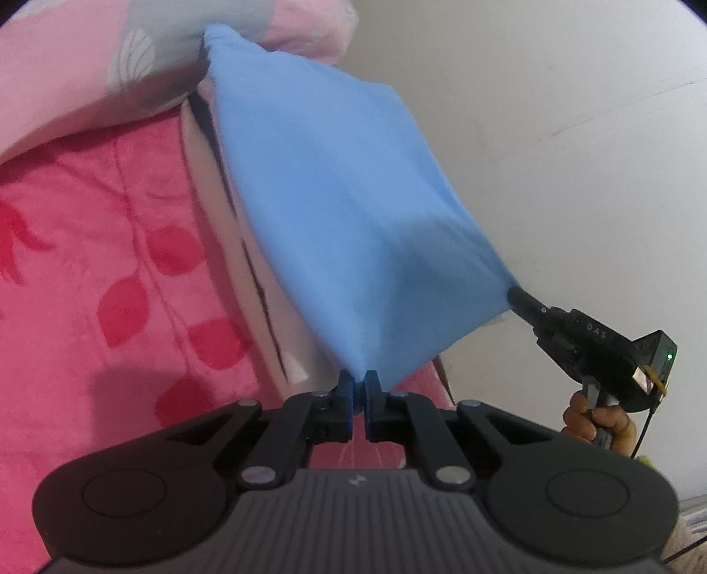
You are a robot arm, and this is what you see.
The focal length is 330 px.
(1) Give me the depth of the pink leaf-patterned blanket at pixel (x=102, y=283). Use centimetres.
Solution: 18.1 cm.
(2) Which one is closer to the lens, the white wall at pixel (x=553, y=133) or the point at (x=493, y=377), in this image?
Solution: The white wall at pixel (x=553, y=133).
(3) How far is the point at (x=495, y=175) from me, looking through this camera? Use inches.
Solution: 37.0 in.
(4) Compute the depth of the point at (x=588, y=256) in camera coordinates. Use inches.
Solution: 32.1 in.
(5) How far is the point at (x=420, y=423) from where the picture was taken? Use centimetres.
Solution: 8.2 cm.
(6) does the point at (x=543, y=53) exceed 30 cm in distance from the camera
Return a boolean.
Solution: True
